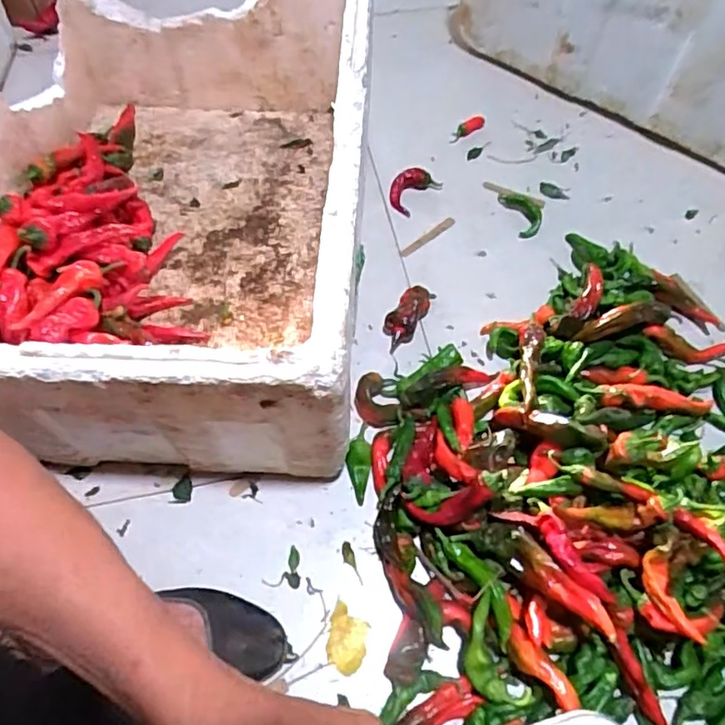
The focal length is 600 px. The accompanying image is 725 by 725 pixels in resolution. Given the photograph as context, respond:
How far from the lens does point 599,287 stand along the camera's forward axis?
73.5 cm

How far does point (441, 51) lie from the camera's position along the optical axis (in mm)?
1113

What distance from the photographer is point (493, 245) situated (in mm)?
847

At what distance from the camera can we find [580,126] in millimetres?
990

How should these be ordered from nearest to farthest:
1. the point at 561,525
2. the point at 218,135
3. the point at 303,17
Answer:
the point at 561,525, the point at 303,17, the point at 218,135

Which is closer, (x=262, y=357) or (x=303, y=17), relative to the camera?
(x=262, y=357)

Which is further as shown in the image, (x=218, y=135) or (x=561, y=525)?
(x=218, y=135)

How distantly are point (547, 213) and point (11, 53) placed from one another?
937 mm

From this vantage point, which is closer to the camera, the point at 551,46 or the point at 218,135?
the point at 218,135

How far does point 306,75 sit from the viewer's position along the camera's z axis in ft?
2.927

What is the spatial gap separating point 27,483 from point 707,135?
3.357ft

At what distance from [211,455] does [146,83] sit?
0.618 metres

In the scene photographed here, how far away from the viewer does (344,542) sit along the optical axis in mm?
631

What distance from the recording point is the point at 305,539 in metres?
0.631

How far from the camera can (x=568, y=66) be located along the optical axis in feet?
3.200

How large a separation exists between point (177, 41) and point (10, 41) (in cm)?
34.6

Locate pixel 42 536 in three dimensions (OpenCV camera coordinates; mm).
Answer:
(-152, 83, 284)

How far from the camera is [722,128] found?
89.8cm

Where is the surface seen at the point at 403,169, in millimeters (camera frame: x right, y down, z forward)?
(62, -289, 896)

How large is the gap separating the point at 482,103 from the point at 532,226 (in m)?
0.279

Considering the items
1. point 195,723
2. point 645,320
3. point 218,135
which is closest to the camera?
point 195,723

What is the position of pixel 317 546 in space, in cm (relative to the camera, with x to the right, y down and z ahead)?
(-4.8, 19.3, 62.9)

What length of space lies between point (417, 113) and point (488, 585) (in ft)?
2.454
